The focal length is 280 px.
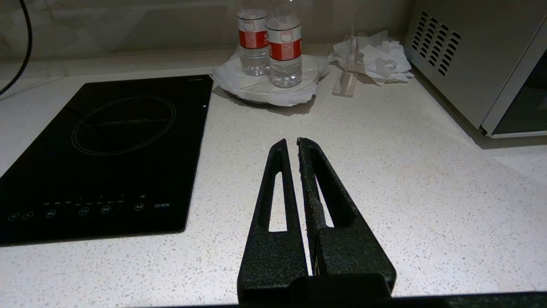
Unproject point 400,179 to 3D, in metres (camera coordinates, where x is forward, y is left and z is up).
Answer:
(0.398, -0.178, -0.036)

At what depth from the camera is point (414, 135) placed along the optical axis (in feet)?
1.54

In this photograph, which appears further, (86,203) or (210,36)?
(210,36)

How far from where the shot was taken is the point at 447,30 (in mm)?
497

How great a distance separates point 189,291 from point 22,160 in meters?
0.38

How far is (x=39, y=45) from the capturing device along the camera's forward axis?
64.1 cm

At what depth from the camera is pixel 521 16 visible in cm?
36.2

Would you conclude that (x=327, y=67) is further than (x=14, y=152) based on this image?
Yes

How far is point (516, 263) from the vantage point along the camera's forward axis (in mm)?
306

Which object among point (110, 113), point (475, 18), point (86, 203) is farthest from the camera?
point (110, 113)

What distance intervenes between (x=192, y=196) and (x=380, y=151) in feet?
0.97

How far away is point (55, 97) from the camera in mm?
600

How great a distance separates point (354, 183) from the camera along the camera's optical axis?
39.4 cm

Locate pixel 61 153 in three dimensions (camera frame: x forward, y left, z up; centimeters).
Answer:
(45.6, 35.7, 0.2)

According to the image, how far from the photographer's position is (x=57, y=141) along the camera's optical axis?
1.570ft

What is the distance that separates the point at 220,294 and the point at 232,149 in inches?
8.99

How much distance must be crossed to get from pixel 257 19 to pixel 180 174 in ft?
1.03

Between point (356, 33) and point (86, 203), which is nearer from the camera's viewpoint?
point (86, 203)

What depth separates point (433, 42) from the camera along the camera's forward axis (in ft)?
1.75

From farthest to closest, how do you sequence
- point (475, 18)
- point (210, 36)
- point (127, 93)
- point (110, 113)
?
1. point (210, 36)
2. point (127, 93)
3. point (110, 113)
4. point (475, 18)

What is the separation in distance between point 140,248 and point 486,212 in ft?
1.43

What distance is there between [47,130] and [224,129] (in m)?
0.33

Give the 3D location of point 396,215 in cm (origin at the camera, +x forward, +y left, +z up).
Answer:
(35.4, -15.3, -7.8)
